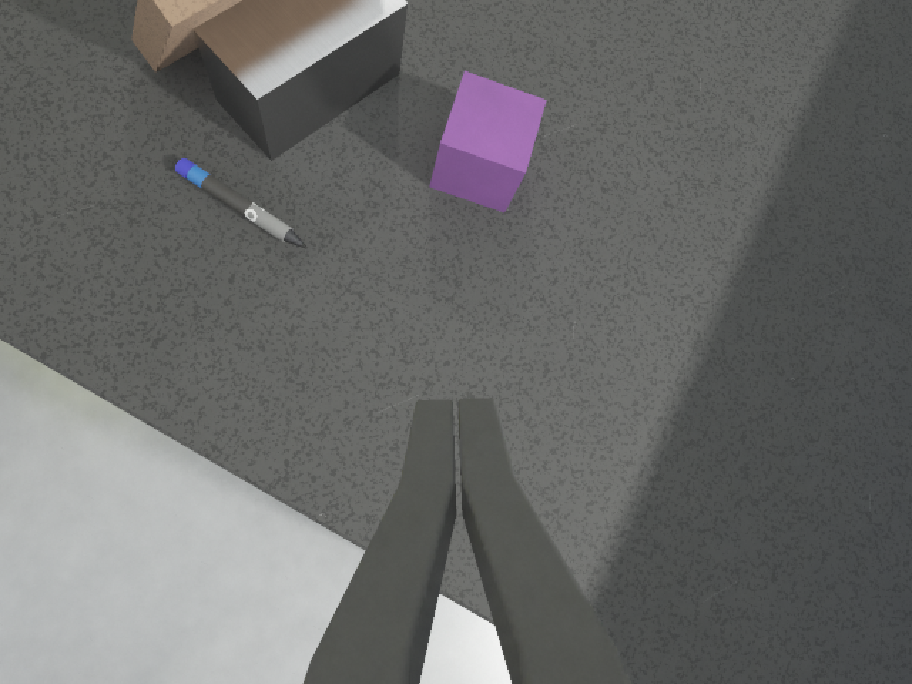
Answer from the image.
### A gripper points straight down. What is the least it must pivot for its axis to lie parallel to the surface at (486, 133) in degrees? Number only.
90

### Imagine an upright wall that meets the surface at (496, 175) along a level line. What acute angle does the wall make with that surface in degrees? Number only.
0

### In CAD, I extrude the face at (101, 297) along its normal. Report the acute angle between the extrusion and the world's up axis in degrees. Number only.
0

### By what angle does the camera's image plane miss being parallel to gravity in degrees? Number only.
73

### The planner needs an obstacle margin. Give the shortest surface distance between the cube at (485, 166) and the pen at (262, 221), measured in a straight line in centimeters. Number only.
8.8

